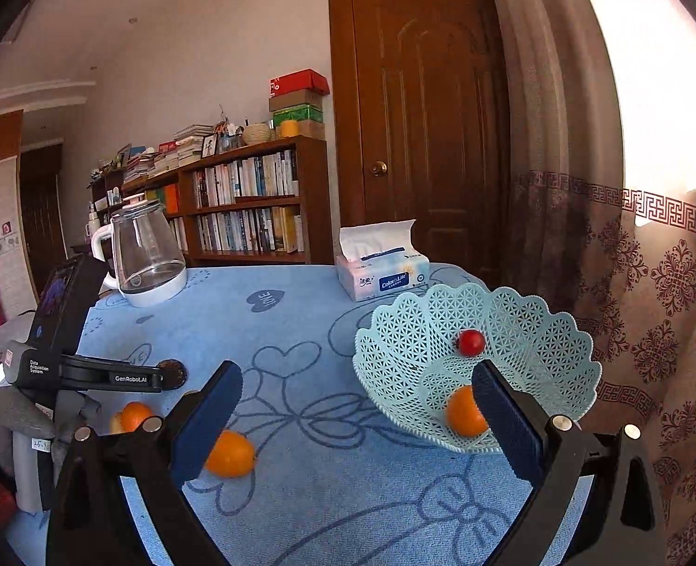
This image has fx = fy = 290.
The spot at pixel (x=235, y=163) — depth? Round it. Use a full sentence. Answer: From the viewpoint of this photo, the spot at pixel (x=235, y=163) is 126cm away.
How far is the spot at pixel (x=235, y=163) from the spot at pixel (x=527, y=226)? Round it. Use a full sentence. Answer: The straight-line distance between the spot at pixel (x=235, y=163) and the spot at pixel (x=527, y=226) is 130cm.
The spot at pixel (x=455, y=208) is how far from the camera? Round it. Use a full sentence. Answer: From where the picture was taken, the spot at pixel (x=455, y=208) is about 116cm away.
